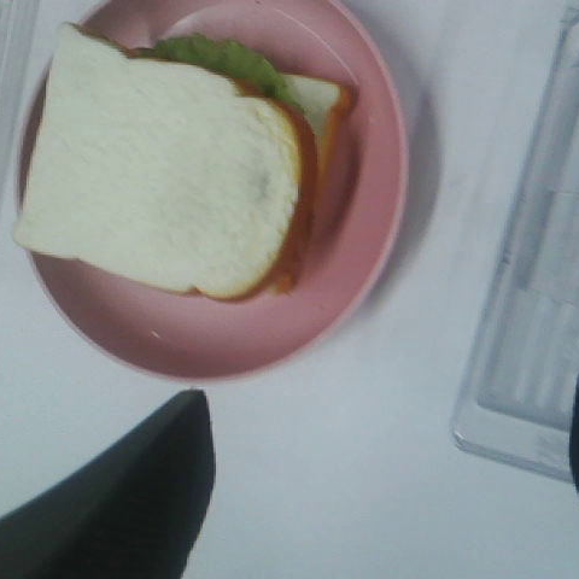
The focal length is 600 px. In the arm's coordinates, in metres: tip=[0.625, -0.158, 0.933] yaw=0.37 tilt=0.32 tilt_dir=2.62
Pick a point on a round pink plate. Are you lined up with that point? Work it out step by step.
Round pink plate: pixel (182, 337)
Where the gripper would land: (447, 287)
Gap right in the image: about -0.138 m
Gap up in the image: about -0.030 m
Image right, in the arm's axes = (cos(yaw), sin(yaw)) = (cos(0.37), sin(0.37)) = (0.932, 0.362)
Image up, in the arm's axes = (-sin(yaw), cos(yaw)) = (-0.362, 0.932)
Move = gap right * image right + gap up * image up = -0.138 * (0.932, 0.362) + (-0.030) * (-0.362, 0.932) = (-0.118, -0.078) m
New position = tip + move = (0.625, -0.158) + (-0.118, -0.078) = (0.507, -0.236) m
Length of the move = sqrt((-0.118)^2 + (-0.078)^2) = 0.141 m
Lined up (within 0.02 m)? 0.141 >= 0.02, so no
